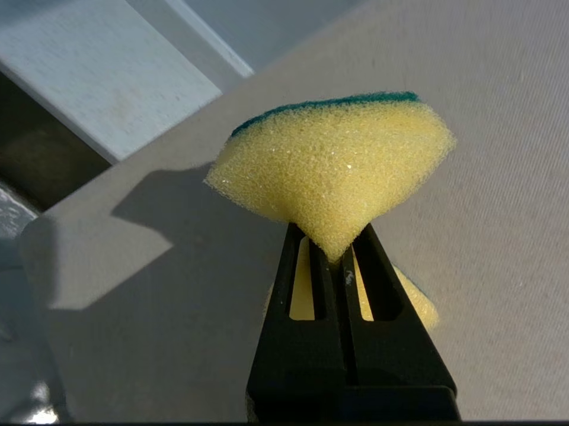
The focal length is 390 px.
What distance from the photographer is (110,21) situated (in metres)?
0.365

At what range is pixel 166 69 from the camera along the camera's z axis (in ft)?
1.238

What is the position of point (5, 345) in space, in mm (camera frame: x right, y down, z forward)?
(-307, 147, 428)

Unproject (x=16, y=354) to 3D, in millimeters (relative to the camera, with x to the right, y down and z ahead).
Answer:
(-297, 157, 430)

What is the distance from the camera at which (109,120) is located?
331 mm

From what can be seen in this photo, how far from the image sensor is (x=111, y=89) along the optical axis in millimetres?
341

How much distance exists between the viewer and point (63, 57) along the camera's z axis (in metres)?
0.328

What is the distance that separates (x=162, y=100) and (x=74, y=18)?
0.329 ft

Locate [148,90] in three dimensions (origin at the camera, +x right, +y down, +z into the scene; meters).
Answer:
(-0.125, -0.113, 0.360)

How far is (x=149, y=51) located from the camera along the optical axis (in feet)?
1.230

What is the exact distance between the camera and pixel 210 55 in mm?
377

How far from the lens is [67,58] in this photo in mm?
329

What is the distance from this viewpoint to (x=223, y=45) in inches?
14.70
